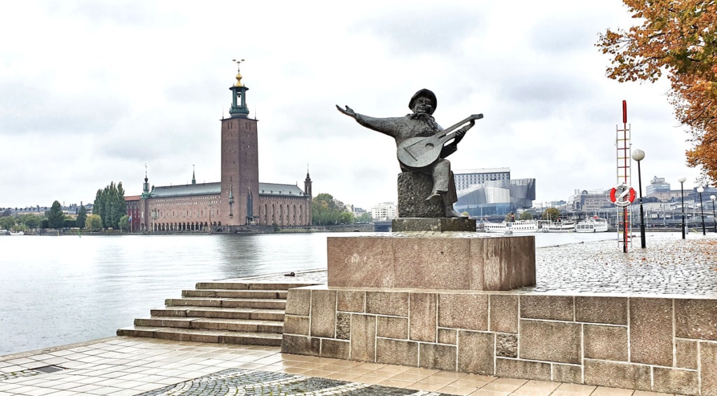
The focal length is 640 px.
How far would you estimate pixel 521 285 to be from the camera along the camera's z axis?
8.82m

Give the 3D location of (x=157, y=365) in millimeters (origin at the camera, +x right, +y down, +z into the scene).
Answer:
(-2685, 2232, 8477)

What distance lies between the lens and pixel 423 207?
930cm

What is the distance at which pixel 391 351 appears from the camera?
8070mm

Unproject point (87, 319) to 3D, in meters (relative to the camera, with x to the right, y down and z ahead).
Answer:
(-7.96, 3.56, 18.70)

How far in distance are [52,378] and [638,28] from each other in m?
11.2

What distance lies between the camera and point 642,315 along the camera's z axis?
660 cm

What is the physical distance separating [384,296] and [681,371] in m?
3.47

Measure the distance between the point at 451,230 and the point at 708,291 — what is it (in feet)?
11.1

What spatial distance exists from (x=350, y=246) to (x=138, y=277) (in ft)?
85.0

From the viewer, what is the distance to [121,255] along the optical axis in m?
59.7

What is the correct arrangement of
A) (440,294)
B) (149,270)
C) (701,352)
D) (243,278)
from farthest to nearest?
(149,270)
(243,278)
(440,294)
(701,352)

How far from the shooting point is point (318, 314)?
28.5 ft

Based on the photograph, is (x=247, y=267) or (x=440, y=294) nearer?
(x=440, y=294)

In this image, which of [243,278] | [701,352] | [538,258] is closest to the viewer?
[701,352]

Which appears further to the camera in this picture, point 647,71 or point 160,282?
point 160,282

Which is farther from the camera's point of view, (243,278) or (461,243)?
(243,278)

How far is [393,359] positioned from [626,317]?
9.32 feet

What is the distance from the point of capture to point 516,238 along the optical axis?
877 cm

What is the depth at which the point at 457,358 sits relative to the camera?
7602 millimetres

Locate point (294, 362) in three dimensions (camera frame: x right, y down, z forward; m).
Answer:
(-0.84, 2.15, 8.29)

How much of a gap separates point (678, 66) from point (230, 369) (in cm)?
788

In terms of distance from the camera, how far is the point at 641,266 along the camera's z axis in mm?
15008
